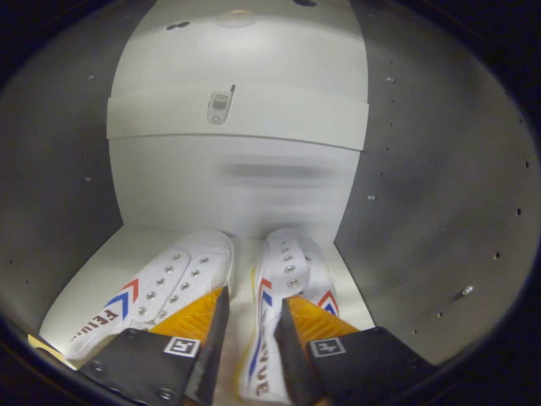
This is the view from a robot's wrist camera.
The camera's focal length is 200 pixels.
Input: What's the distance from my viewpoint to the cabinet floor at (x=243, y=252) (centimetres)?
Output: approximately 23.1 centimetres
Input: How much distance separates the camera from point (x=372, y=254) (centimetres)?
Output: approximately 16.6 centimetres
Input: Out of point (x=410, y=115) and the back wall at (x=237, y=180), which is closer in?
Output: point (x=410, y=115)
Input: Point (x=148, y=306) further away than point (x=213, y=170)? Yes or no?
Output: no
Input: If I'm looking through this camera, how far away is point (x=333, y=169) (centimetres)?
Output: approximately 21.7 centimetres
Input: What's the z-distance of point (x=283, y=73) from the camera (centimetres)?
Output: approximately 17.2 centimetres
